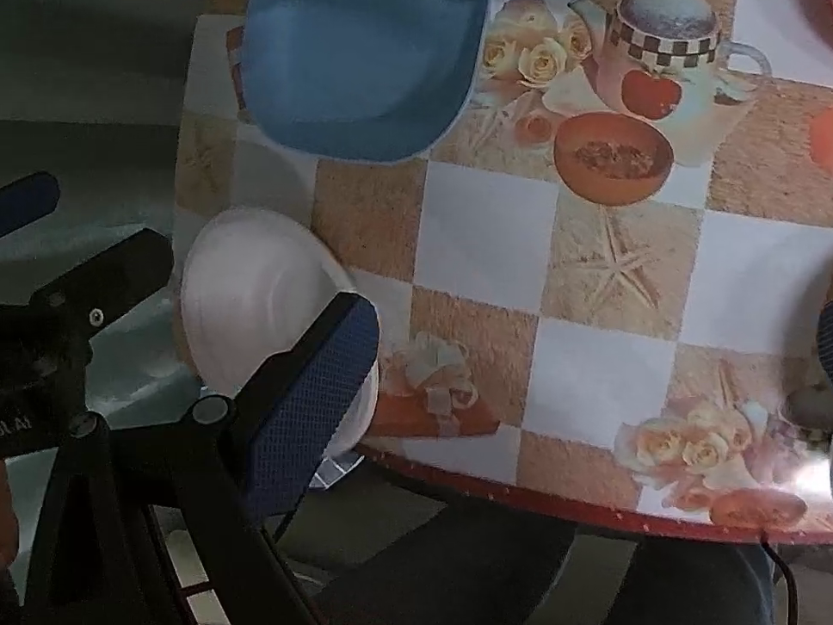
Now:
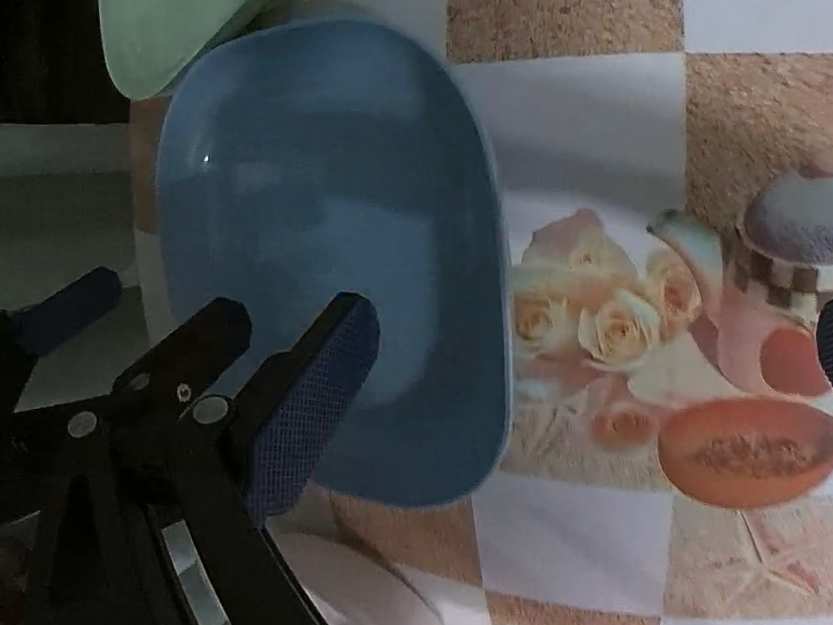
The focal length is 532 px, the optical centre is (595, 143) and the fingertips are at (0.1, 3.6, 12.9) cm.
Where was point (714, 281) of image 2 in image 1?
[600, 38]
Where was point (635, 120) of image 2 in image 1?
out of view
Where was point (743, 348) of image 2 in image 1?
[611, 81]
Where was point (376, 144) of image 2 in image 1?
out of view
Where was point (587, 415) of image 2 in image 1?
[514, 118]
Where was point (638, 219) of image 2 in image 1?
[563, 0]
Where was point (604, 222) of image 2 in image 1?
[544, 0]
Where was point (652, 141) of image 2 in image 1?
out of view
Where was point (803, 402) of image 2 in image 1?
[646, 122]
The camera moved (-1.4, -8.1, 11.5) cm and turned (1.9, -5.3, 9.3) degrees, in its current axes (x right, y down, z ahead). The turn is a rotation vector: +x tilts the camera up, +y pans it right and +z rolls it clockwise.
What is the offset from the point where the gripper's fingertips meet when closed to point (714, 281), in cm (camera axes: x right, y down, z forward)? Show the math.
Match in image 1: (600, 38)
Lens distortion: small
Without the rotation = (600, 38) rotated by (-1.9, 5.3, -9.3) degrees = (633, 52)
Shift in y = 52 - 281 = -229 px
Pixels from centre = 52 - 143 = -91 px
Depth = (focal length * move down - pixels from centre * move ahead) / shift = (532 * (-8.1) - (-91) * 11.5) / (-229) = (-4309.2 - (-1046.5)) / (-229) = -3262.7 / (-229) = 14.2 cm
Right of the camera ≈ 3.3 cm
Down from the camera ≈ 3.9 cm
From the fingertips = (right, down, depth) - fingertips = (3.3, 3.9, 14.2) - (0.1, 3.6, 12.9) = (3.2, 0.3, 1.3) cm
Between the fingers? maybe
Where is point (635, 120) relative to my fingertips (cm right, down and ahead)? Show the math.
Match in image 1: out of view, so can't triangulate
Depth by eye ≈ 14.2 cm
Right of the camera = (x - centre x) * depth / focal length = (635 - 595) * 14.2 / 532 = 1.1 cm
Down from the camera = (y - centre y) * depth / focal length = (120 - 143) * 14.2 / 532 = -0.6 cm
From the fingertips = (right, down, depth) - fingertips = (1.1, -0.6, 14.2) - (0.1, 3.6, 12.9) = (1.0, -4.2, 1.3) cm
Between the fingers? no
